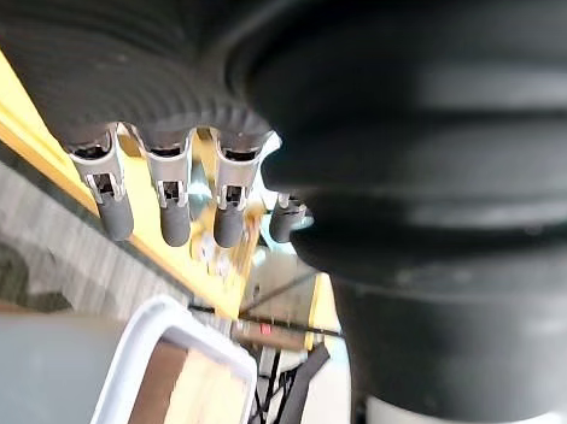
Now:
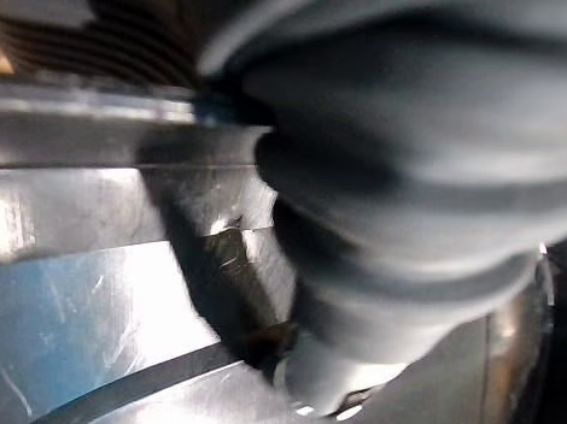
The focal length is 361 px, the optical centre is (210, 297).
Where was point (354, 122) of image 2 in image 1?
on the gripper
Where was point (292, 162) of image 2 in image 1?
on the gripper
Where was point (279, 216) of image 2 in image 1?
on the gripper
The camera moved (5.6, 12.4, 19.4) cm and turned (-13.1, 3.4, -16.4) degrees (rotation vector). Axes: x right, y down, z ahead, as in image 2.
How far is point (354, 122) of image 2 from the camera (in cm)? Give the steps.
Match in image 1: it moves with the camera, so can't triangulate
Depth ≈ 4.8 cm
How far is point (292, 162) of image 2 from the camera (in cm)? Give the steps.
Match in image 1: it moves with the camera, so can't triangulate
Depth ≈ 6.0 cm
